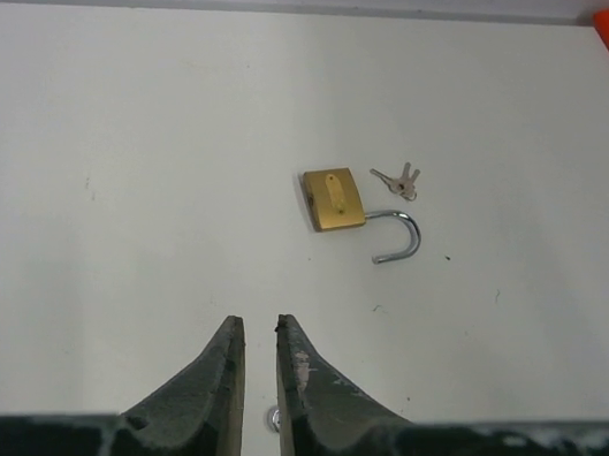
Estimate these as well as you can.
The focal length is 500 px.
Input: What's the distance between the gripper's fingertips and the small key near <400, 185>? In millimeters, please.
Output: Approximately 440 mm
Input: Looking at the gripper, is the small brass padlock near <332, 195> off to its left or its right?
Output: Right
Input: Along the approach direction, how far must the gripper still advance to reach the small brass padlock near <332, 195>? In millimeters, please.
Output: Approximately 298 mm
